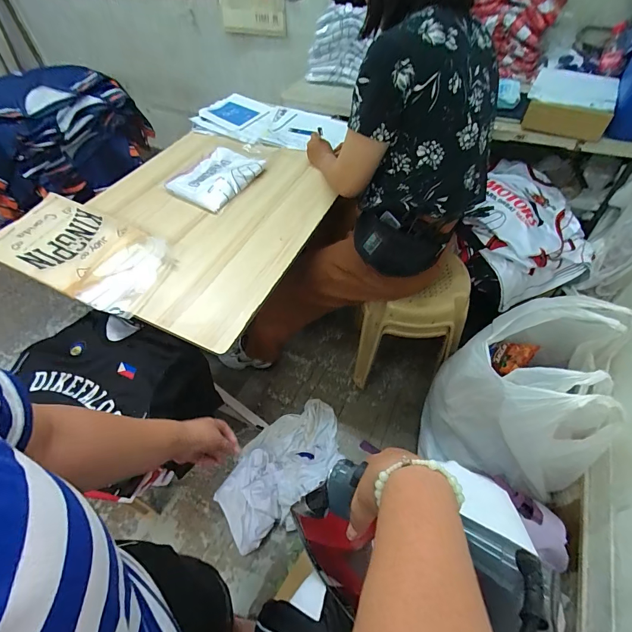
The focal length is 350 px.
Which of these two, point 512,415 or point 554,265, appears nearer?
point 512,415

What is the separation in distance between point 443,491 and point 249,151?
109.2 cm

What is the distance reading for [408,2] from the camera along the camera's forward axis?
669 mm

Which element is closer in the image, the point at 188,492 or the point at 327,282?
the point at 327,282

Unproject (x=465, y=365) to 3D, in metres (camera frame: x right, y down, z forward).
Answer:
(0.366, 0.122, 0.850)

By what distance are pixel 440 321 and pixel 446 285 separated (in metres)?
0.113

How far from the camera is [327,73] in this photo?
1.288 m

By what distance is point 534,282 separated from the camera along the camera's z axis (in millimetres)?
1074

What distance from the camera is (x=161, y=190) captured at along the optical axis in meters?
0.974

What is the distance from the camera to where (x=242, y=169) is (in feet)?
3.321

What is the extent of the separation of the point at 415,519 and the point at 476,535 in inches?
4.27

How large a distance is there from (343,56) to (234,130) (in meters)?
0.470

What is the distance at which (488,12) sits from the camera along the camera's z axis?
1089 mm

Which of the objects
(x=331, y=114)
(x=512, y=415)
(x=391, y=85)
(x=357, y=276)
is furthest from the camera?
(x=331, y=114)

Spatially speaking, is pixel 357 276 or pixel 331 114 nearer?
pixel 357 276

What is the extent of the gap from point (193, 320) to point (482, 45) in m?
0.813

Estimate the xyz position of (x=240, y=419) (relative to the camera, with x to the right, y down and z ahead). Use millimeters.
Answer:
(-271, 374, 1247)

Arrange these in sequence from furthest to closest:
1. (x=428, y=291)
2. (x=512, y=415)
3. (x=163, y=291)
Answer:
(x=428, y=291), (x=163, y=291), (x=512, y=415)

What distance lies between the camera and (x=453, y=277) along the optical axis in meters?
1.008

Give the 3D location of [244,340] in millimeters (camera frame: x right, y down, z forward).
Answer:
(-257, 86, 1240)

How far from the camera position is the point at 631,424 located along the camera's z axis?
28.48 inches

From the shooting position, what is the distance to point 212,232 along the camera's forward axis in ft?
2.988

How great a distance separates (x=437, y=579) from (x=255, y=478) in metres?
0.983
